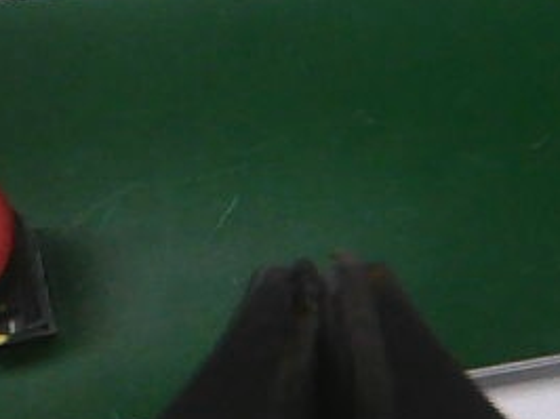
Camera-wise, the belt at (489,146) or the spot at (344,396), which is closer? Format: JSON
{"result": "spot at (344,396)"}
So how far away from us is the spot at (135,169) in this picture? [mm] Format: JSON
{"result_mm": 331}
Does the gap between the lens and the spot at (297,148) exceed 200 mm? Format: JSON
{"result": true}
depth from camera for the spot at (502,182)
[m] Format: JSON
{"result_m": 0.332}
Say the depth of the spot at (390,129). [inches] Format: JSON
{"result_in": 13.2}
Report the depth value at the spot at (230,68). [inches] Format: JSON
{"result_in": 13.4}
